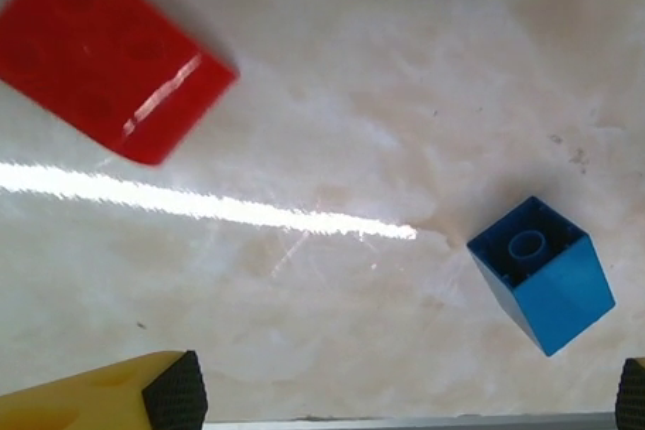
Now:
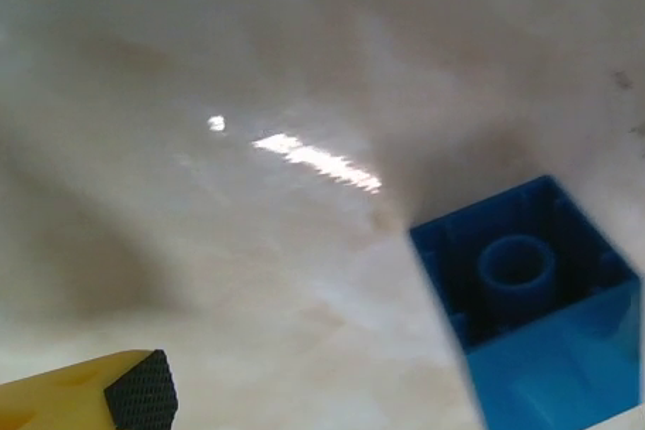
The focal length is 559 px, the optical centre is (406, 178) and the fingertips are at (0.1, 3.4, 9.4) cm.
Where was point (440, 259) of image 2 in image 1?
[487, 253]
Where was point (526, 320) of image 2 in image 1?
[541, 271]
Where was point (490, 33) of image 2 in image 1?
[484, 137]
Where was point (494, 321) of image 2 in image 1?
[523, 273]
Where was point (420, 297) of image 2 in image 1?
[483, 281]
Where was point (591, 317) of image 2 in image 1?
[570, 259]
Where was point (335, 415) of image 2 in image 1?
[449, 367]
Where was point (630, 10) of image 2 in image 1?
[548, 107]
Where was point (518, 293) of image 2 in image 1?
[531, 258]
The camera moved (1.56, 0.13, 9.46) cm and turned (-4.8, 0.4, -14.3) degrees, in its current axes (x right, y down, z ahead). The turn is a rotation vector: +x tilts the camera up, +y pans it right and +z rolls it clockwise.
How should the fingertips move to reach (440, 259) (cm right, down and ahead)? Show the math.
Same point in image 1: (487, 253)
Lens distortion: small
Corrected for the turn = (487, 253) rotated by (4.8, -0.4, 14.3) degrees = (467, 223)
Disparity in y = 223 - 259 = -36 px
Pixels from centre = 223 - 178 = 45 px
Depth = (focal length * move down - pixels from centre * move ahead) / disparity = (559 * 0.13 - 45 * 9.46) / (-36) = (72.67 - 425.7) / (-36) = -353.03 / (-36) = 9.8 cm
Right of the camera = (x - centre x) * depth / focal length = (440 - 406) * 9.8 / 559 = 0.6 cm
Down from the camera = (y - centre y) * depth / focal length = (259 - 178) * 9.8 / 559 = 1.4 cm
Offset = (right, down, depth) - fingertips = (0.6, 1.4, 9.8) - (0.1, 3.4, 9.4) = (0.5, -2.0, 0.4) cm
If I closed now, would that point be between the fingertips? maybe
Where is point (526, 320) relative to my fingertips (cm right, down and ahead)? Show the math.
Same point in image 1: (541, 271)
Lens distortion: small
Corrected for the turn = (541, 271) rotated by (4.8, -0.4, 14.3) degrees = (514, 253)
Disparity in y = 253 - 320 = -67 px
Pixels from centre = 253 - 178 = 75 px
Depth = (focal length * move down - pixels from centre * move ahead) / disparity = (559 * 0.13 - 75 * 9.46) / (-67) = (72.67 - 709.5) / (-67) = -636.83 / (-67) = 9.5 cm
Right of the camera = (x - centre x) * depth / focal length = (526 - 406) * 9.5 / 559 = 2.0 cm
Down from the camera = (y - centre y) * depth / focal length = (320 - 178) * 9.5 / 559 = 2.4 cm
Offset = (right, down, depth) - fingertips = (2.0, 2.4, 9.5) - (0.1, 3.4, 9.4) = (1.9, -1.0, 0.1) cm
If I closed now, would that point be between the fingertips? maybe
